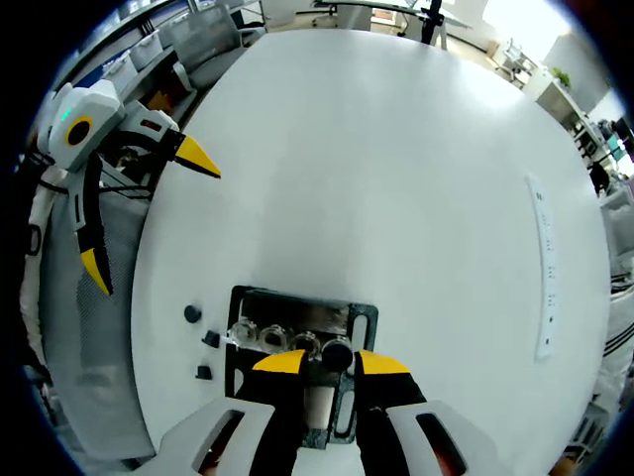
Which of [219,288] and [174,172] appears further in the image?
[174,172]

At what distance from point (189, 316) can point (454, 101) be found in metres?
0.50

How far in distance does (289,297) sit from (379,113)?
0.851ft

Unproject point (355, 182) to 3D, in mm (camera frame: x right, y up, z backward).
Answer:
(31, 73, -214)

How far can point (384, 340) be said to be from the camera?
0.18m

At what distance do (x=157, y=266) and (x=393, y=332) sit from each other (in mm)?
281

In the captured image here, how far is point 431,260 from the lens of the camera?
0.20 m

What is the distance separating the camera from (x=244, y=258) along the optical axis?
0.656 feet

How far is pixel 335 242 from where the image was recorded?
0.20 metres

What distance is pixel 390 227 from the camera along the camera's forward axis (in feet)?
0.67

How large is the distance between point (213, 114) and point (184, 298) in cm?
27.7

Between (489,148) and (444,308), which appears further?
(489,148)

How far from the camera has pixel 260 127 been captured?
0.23m

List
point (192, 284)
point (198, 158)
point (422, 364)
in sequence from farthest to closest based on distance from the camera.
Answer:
point (192, 284) > point (422, 364) > point (198, 158)

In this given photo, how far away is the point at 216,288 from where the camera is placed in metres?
0.19

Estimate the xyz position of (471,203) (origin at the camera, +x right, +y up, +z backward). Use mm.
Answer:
(176, 58, -207)

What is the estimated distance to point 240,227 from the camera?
0.21 meters

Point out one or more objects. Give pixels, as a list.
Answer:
- small dark grey rubber stopper (337,351)
